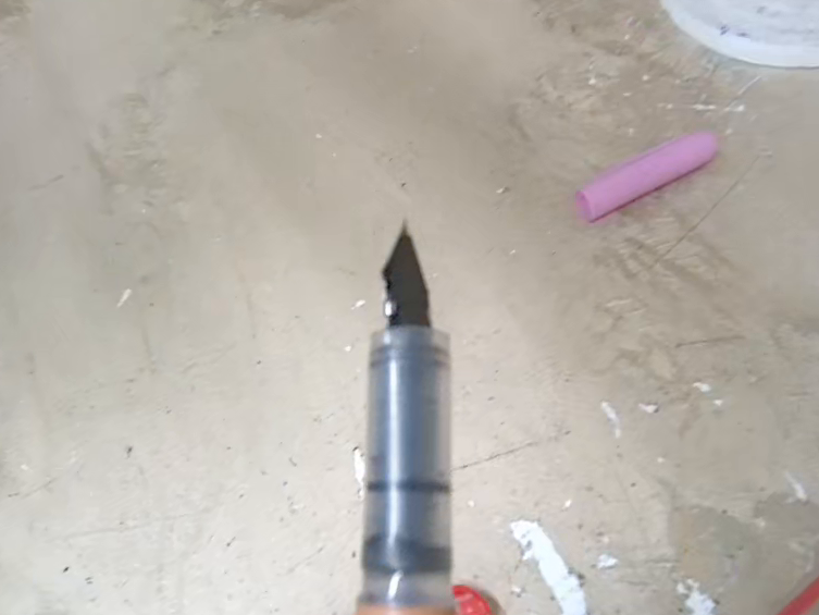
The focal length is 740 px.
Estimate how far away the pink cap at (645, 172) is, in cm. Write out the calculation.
Real span ≈ 6.3 cm
Edge pixels: (578, 207), (717, 136)
Span in pixels = √((717 - 578)² + (207 - 136)²) = 156 px
Depth = focal length × real span / span in pixels = 740 × 6.3 / 156 = 29.9 cm
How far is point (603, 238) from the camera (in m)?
0.284
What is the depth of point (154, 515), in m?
0.258
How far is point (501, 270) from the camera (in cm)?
28.5
